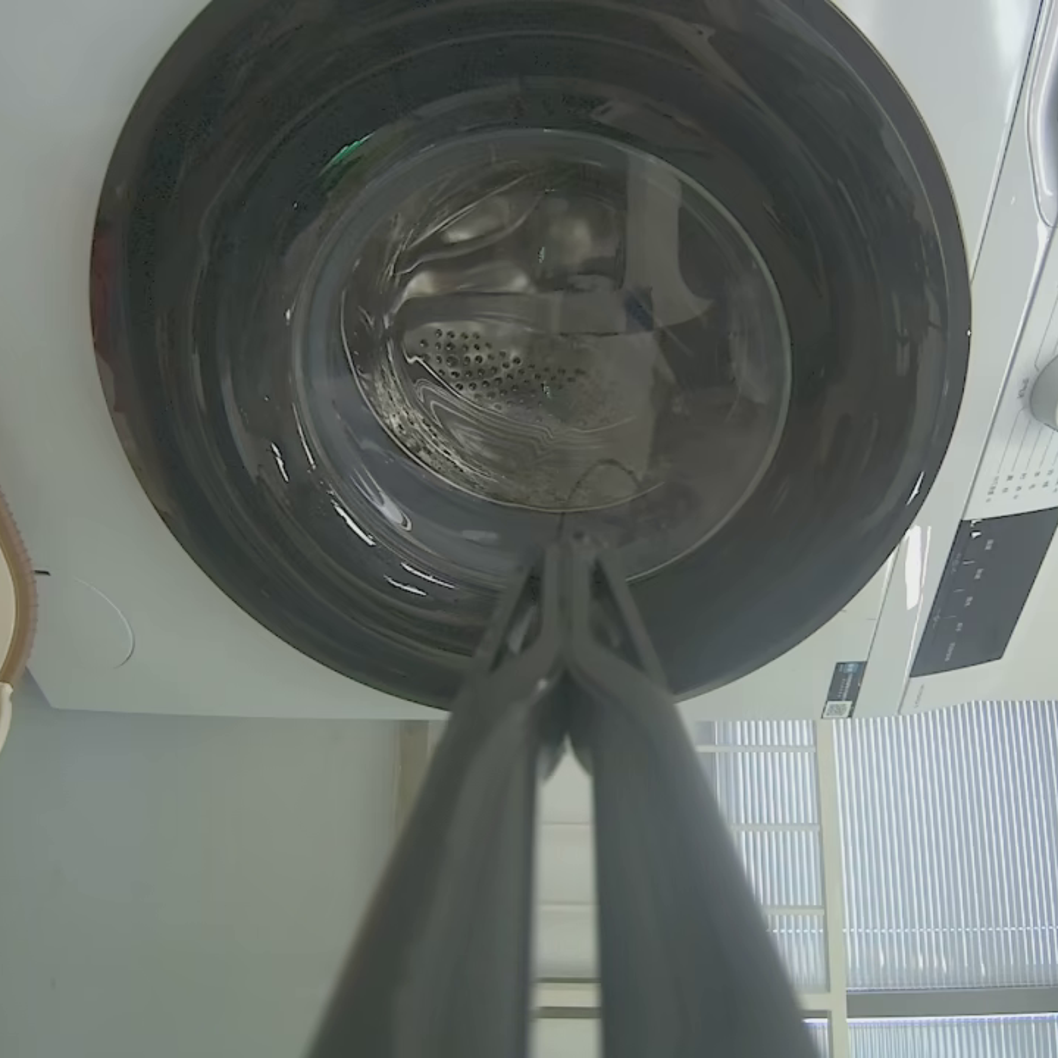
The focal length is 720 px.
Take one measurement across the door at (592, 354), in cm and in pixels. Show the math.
True size ≈ 48.9 cm
Edges: (96, 354), (966, 354)
Size in the image = 966 - 96 = 870 px
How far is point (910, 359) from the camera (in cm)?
39.6
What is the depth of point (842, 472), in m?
0.440
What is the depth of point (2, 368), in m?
0.452
